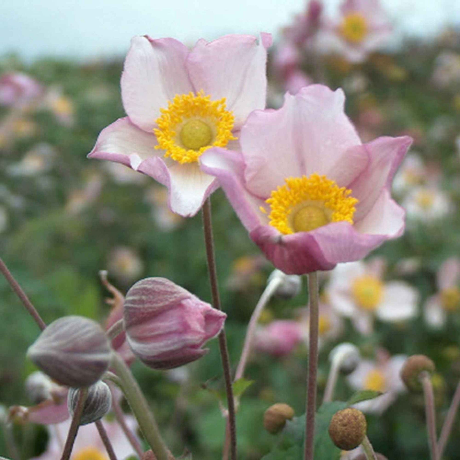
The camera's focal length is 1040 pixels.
Length of the straight line joining the yellow stamen ring at pixel (309,204) and the pink petal at pixel (153,78)?
[A] 0.037 m
[B] 0.063 m
B
Find the distance between the spot at pixel (223,131) and the camera.
[A] 0.479 m
[B] 0.287 m
B
In this photo, does the yellow stamen ring at pixel (309,204) lie less than 0.5 m from the point the shot was taken from?
[A] Yes
[B] No
A
Find the real distance, not the image one, between the white flower in background at pixel (370,295) and the pink anemone flower at pixel (310,182).
[A] 0.691 m
[B] 0.314 m
B
From where this photo was taken, how far away is the pink anemone flower at pixel (310,182)?
[A] 0.576 m
[B] 0.060 m
[C] 0.127 m
[D] 0.271 m
D
Tell me if the pink petal at pixel (153,78) is nearer to the camera than 0.6 m.
[A] Yes
[B] No
A
Tell which is farther away: the white flower in background at pixel (370,295) or the pink and white bud at pixel (168,323).
[A] the white flower in background
[B] the pink and white bud
A
